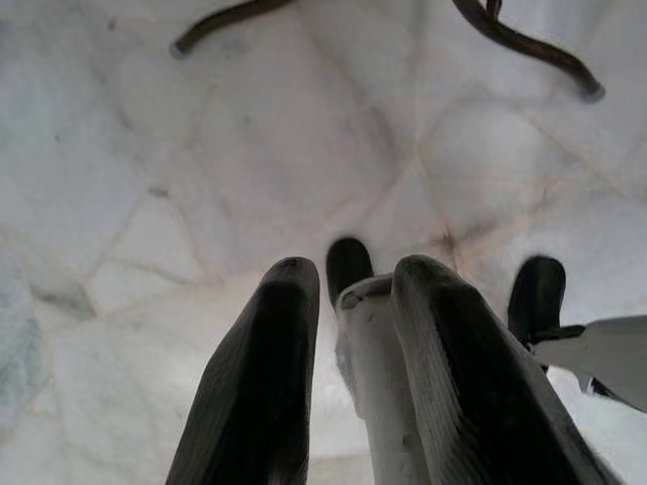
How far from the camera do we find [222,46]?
62.0cm

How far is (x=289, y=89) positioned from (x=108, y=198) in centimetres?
33.2

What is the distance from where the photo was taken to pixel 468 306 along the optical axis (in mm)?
69

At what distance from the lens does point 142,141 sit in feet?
2.09

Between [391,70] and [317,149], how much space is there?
0.16 metres

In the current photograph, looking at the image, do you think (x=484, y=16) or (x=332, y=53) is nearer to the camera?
(x=484, y=16)

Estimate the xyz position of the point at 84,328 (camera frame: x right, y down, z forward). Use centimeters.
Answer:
(-39.1, 14.0, 65.8)

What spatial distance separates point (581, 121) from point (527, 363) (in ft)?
2.19

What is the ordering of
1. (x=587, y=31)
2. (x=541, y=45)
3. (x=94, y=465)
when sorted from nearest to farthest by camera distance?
(x=541, y=45) → (x=587, y=31) → (x=94, y=465)

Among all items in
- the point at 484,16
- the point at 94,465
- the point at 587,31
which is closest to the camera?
the point at 484,16

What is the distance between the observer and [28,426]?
2.200 feet

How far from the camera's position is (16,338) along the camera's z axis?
0.67m

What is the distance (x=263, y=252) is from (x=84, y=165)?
1.042 ft

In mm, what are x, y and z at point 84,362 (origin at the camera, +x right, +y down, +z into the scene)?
(-393, 194, 660)

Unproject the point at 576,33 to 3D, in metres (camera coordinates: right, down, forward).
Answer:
(0.365, -0.305, 0.597)

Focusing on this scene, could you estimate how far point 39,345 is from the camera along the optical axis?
2.177 ft

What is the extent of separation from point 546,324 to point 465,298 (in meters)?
0.60

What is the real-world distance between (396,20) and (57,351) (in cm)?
74.4

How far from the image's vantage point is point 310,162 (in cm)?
62.5

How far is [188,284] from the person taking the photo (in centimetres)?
64.4

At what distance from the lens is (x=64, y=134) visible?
0.65 m

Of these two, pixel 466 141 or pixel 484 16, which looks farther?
pixel 466 141

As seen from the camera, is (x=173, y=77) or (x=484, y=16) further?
(x=173, y=77)
